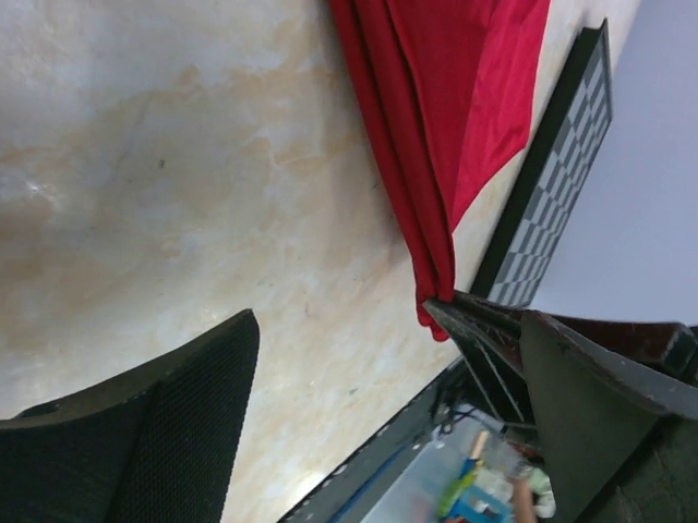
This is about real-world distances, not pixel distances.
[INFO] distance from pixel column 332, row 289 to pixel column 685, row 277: 693 mm
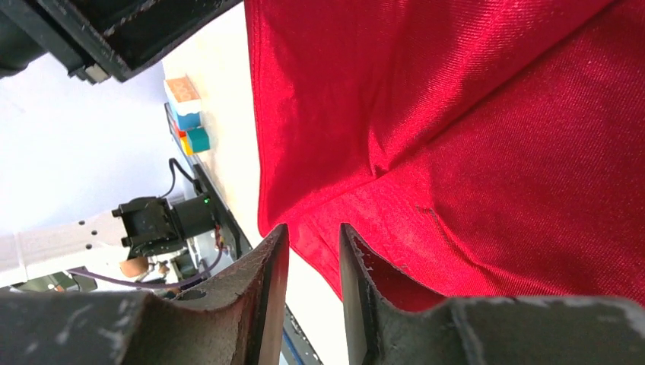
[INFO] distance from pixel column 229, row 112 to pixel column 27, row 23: 210 mm
